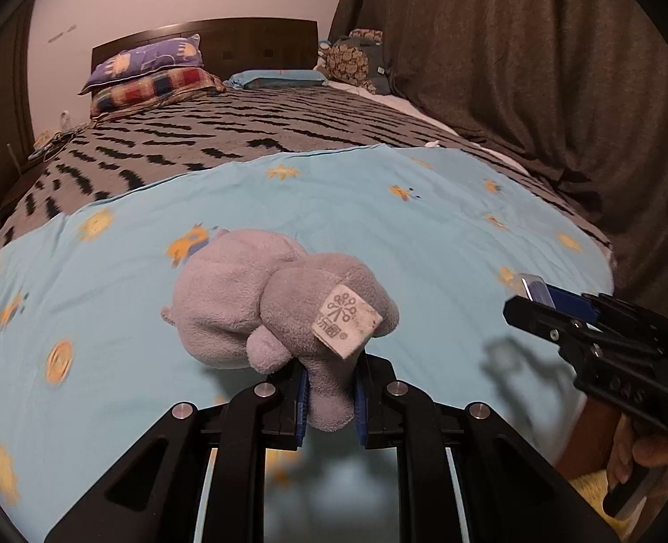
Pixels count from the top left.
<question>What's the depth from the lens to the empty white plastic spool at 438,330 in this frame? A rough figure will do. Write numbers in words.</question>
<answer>not visible</answer>
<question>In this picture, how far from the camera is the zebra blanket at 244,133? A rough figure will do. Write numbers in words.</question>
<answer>five hundred forty-one millimetres</answer>
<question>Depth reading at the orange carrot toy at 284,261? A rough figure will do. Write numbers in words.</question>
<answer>no orange carrot toy in view</answer>
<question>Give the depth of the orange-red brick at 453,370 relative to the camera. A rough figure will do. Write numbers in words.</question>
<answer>orange-red brick not visible</answer>
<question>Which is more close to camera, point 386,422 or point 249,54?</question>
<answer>point 386,422</answer>
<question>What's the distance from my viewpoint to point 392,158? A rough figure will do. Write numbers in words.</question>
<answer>four hundred seventy-seven millimetres</answer>
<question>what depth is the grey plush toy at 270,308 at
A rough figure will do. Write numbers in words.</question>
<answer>eighty-eight millimetres</answer>
